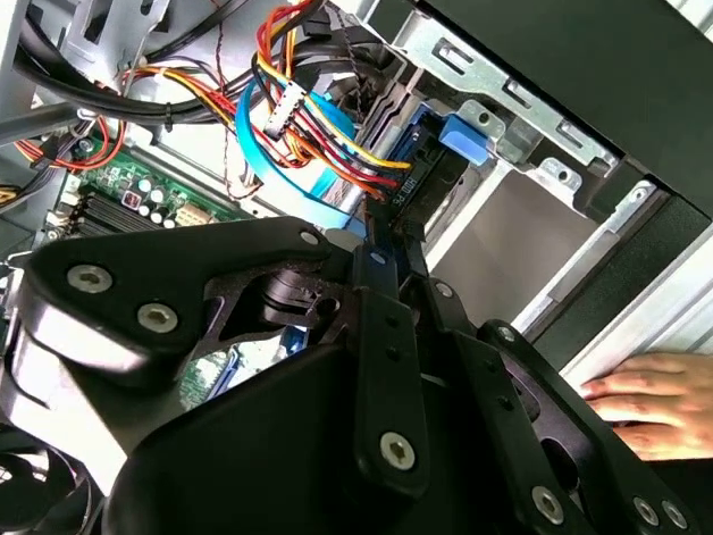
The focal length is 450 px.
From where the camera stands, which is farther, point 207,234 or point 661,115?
point 661,115

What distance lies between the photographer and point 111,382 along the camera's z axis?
0.224 ft

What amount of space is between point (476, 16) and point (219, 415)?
119 millimetres

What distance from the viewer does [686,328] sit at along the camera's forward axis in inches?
15.01

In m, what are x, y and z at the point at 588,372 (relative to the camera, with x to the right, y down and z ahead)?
(0.209, 0.094, 0.401)

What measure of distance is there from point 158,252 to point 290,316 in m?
0.04

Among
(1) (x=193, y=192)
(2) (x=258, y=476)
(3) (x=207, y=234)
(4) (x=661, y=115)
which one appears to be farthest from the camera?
(1) (x=193, y=192)

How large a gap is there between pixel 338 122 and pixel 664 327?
347mm

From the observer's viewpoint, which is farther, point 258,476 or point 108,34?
point 108,34

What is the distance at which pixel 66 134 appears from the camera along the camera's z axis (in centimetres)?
27.1

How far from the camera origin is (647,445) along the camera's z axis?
14.30 inches

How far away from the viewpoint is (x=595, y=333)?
0.17 meters

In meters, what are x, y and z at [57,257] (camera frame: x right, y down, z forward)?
(-0.048, -0.002, 0.071)

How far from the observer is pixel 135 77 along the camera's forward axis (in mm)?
241

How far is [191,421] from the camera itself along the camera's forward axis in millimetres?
64

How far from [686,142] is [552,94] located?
4.7 centimetres

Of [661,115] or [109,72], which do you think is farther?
[109,72]

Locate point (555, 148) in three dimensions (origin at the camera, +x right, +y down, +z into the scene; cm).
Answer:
(6.9, -4.1, 15.4)

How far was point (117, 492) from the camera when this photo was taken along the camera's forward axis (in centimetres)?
5.4

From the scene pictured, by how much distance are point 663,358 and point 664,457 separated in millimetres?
81

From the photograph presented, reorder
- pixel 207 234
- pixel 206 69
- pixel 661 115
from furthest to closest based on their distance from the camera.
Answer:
pixel 206 69 > pixel 661 115 > pixel 207 234

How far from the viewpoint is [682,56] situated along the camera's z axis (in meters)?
0.13
